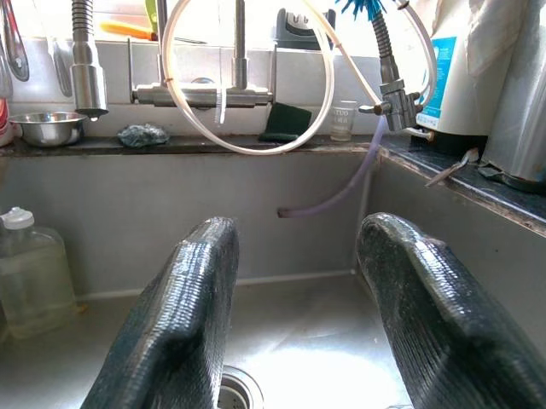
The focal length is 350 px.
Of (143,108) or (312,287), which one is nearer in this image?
(143,108)

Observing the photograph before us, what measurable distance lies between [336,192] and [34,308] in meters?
0.452

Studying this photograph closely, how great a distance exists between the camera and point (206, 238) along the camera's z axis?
0.251ft

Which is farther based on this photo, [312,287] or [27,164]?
[312,287]

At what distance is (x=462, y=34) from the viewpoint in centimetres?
40.9

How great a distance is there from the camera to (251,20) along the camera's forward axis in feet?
1.540

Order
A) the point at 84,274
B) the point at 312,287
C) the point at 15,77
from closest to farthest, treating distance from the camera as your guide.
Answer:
the point at 15,77
the point at 84,274
the point at 312,287

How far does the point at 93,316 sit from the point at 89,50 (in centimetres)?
37.6

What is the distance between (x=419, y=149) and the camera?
0.497 meters

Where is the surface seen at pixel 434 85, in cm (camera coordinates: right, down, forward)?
(19.4, -14.7, 40.7)

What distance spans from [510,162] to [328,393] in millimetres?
327

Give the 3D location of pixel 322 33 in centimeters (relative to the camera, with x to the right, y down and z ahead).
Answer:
(7.3, -26.4, 51.0)

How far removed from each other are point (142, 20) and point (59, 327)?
1.474 ft

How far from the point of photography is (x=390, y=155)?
486 mm

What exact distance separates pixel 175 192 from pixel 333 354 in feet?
1.018

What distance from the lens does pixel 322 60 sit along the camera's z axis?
518mm

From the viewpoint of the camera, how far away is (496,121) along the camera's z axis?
38.6cm

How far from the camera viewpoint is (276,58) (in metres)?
0.486

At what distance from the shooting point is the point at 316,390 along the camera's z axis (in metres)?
0.395

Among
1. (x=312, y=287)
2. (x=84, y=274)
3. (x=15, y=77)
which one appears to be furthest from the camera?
(x=312, y=287)

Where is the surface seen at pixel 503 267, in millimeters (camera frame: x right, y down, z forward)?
(211, 56, 308)

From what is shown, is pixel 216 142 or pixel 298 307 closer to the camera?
pixel 216 142

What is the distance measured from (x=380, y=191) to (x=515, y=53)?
0.746ft
